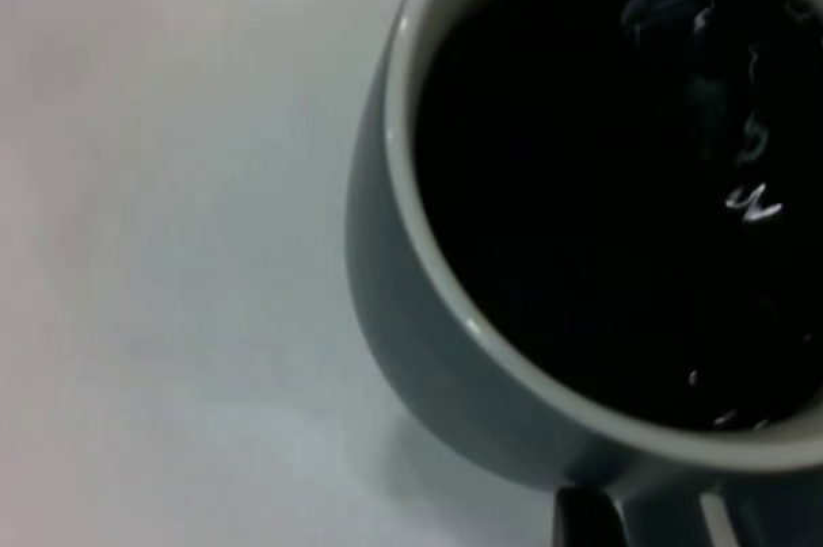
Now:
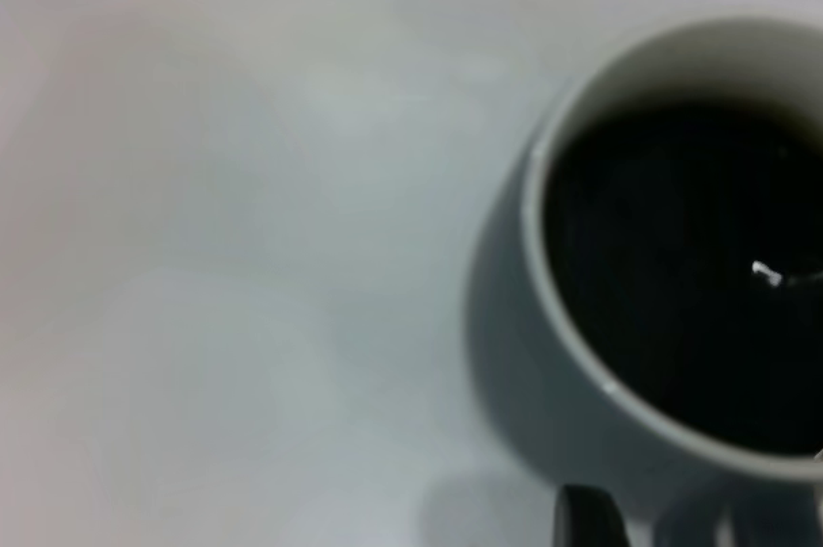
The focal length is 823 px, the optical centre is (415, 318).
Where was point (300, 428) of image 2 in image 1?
out of view
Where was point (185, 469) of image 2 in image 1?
out of view
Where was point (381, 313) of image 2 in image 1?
out of view
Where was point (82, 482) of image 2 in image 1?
out of view
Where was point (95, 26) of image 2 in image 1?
out of view
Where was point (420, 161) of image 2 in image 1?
out of view
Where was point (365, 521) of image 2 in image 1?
out of view
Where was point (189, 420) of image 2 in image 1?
out of view
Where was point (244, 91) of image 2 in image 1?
out of view
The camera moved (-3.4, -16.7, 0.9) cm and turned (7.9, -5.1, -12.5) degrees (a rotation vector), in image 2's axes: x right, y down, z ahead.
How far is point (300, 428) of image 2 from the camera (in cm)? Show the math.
In image 1: out of view, so can't triangulate
Estimated depth: about 22.5 cm
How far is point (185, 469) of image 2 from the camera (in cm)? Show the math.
In image 1: out of view, so can't triangulate
Estimated depth: about 22.2 cm
